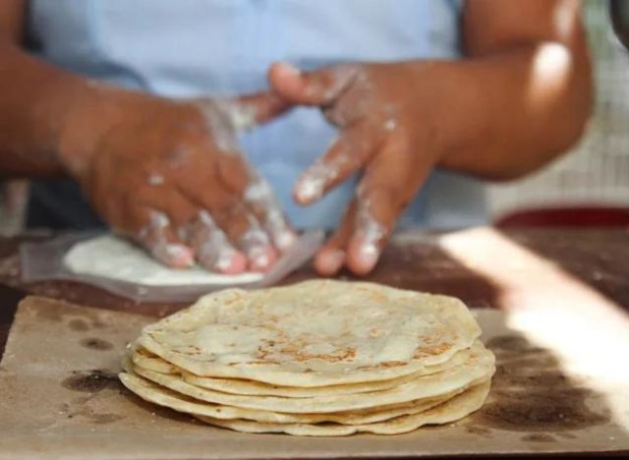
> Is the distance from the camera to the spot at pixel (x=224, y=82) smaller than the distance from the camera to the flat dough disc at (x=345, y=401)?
No
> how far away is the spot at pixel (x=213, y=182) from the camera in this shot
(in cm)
107.3
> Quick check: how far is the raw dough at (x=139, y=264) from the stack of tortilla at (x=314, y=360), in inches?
9.7
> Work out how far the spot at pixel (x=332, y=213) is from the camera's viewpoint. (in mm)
1226
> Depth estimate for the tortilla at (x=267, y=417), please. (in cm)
79.5
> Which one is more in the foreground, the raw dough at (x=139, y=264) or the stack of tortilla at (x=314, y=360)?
stack of tortilla
